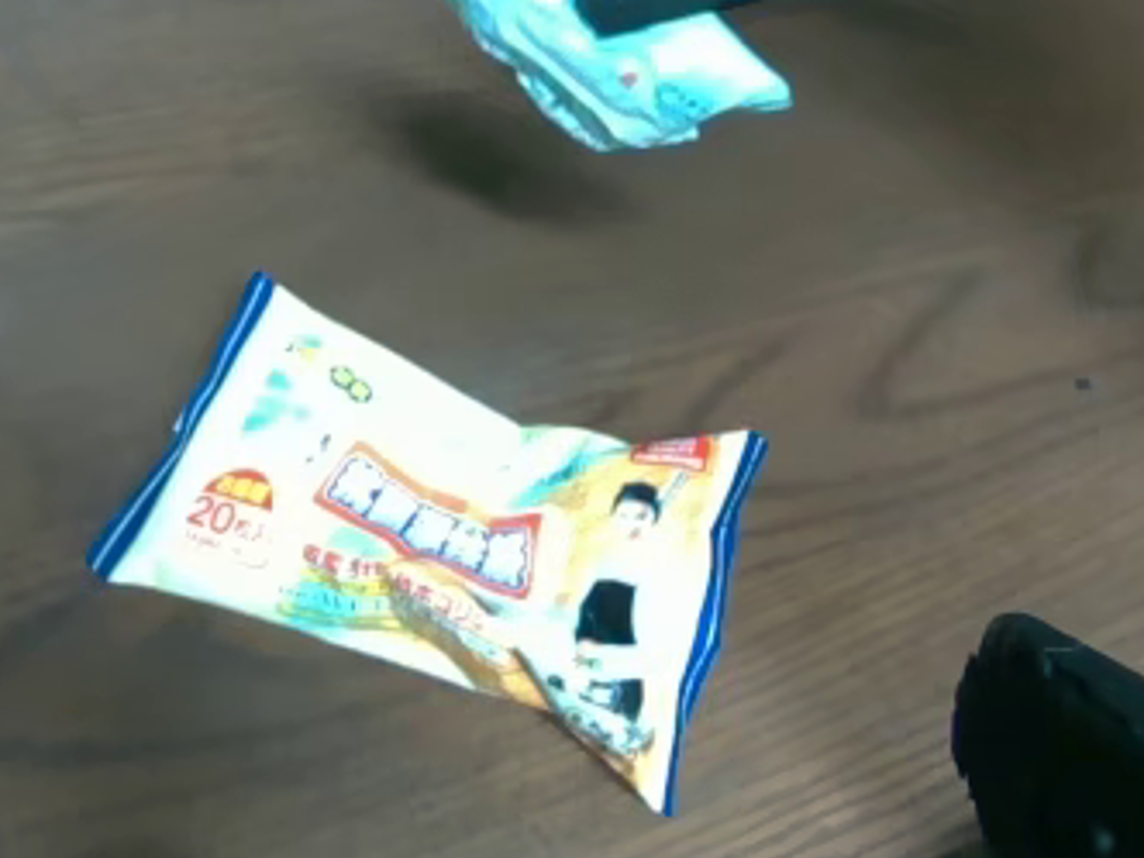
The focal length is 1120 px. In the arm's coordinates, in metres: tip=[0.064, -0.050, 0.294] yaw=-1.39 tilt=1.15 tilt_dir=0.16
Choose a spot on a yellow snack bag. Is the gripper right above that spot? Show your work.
Yellow snack bag: pixel (491, 549)
Going straight down, the gripper lands: below the picture
Gap right in the picture ≈ 0.044 m
Gap up in the picture ≈ 0.154 m
Picture right, in the arm's axes = (cos(yaw), sin(yaw)) = (cos(-1.39), sin(-1.39)) = (0.180, -0.984)
Picture up, in the arm's axes = (-sin(yaw), cos(yaw)) = (0.984, 0.180)
Move = gap right × picture right + gap up × picture up = 0.044 × (0.180, -0.984) + 0.154 × (0.984, 0.180) = (0.159, -0.016) m
Target = tip + move = (0.064, -0.050) + (0.159, -0.016) = (0.223, -0.066) m
Length of the move = √(0.159² + (-0.016)²) = 0.160 m
Lined up (within 0.02 m)? 0.160 ≥ 0.02, so no
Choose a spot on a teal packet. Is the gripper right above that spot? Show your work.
Teal packet: pixel (628, 87)
Going straight down, the gripper lands: below the picture
Gap right in the picture ≈ 0.081 m
Gap up in the picture ≈ 0.263 m
Picture right, in the arm's axes = (cos(yaw), sin(yaw)) = (cos(-1.39), sin(-1.39)) = (0.180, -0.984)
Picture up, in the arm's axes = (-sin(yaw), cos(yaw)) = (0.984, 0.180)
Move = gap right × picture right + gap up × picture up = 0.081 × (0.180, -0.984) + 0.263 × (0.984, 0.180) = (0.273, -0.032) m
Target = tip + move = (0.064, -0.050) + (0.273, -0.032) = (0.337, -0.082) m
Length of the move = √(0.273² + (-0.032)²) = 0.275 m
Lined up (within 0.02 m)? 0.275 ≥ 0.02, so no
